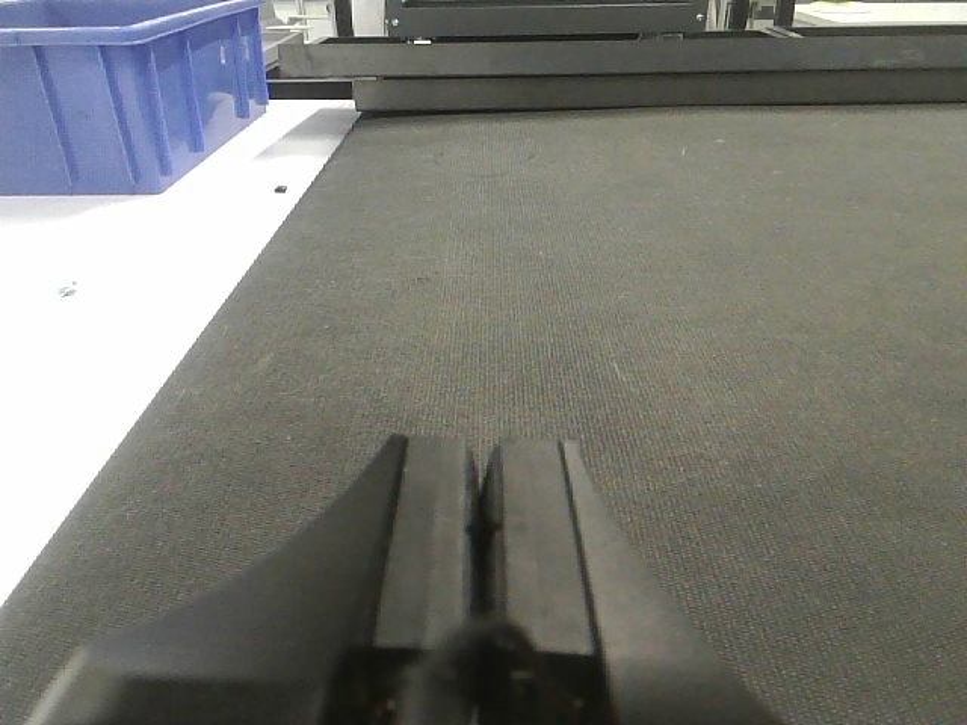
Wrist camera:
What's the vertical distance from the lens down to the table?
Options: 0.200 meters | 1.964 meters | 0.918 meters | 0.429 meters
0.200 meters
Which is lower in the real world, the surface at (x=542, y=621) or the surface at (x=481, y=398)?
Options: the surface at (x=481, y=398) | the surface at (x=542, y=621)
the surface at (x=481, y=398)
